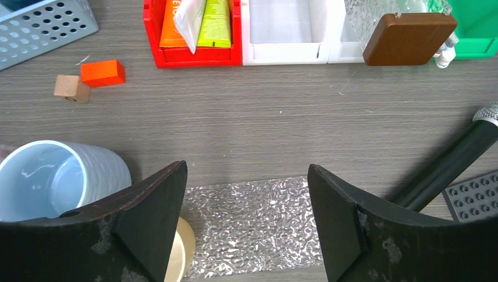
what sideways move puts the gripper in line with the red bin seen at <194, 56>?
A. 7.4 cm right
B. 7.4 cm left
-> B
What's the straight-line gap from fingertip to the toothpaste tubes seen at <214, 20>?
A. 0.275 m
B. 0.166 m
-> A
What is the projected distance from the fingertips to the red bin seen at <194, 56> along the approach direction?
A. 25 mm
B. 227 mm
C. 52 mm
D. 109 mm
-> B
